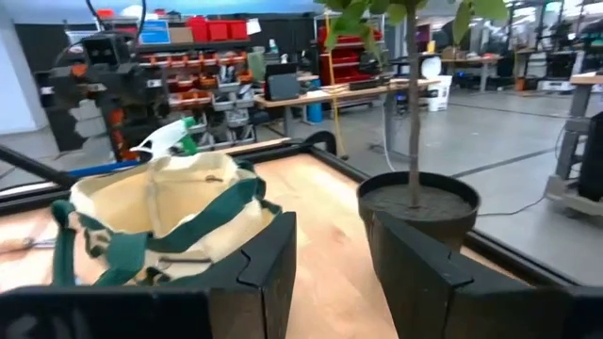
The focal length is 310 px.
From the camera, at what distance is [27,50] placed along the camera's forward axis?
10.489 feet

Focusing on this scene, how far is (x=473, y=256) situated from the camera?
36.3 cm

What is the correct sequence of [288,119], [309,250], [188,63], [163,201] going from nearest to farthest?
[163,201]
[309,250]
[188,63]
[288,119]

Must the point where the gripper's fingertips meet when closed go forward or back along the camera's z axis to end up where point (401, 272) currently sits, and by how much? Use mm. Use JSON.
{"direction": "back", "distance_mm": 29}

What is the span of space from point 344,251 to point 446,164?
8.669 feet

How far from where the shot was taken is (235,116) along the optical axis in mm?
2203

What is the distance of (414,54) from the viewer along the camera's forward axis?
27.4 centimetres

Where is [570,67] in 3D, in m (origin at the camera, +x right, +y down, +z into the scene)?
(4.207, -1.641, 4.780)

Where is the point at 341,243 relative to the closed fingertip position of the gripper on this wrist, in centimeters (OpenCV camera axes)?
(4.1, 7.9, 30.6)

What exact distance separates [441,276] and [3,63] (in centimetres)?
561.1

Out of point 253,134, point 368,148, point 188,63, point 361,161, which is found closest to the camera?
point 188,63

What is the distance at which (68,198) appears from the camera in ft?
1.946

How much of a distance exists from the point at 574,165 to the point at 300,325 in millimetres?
2432

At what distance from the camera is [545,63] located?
4.949m

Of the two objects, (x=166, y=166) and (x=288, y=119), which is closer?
(x=166, y=166)

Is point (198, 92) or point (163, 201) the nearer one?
point (163, 201)

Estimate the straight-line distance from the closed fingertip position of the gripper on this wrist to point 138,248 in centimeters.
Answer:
12.9

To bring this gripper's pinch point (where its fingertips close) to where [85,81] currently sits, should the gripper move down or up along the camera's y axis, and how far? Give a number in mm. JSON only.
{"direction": "up", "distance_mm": 154}

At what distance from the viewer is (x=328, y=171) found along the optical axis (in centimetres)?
66.1

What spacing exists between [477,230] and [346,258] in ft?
0.549

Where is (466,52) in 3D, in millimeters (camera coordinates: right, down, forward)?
(2877, -2101, 5354)

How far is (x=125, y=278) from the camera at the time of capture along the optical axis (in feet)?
0.544

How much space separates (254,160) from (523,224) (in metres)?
1.835

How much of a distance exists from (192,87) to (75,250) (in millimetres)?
1900

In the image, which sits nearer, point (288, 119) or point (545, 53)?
point (288, 119)

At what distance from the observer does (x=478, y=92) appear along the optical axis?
5.420m

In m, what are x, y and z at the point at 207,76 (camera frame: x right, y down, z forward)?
(-0.672, -0.661, 2.132)
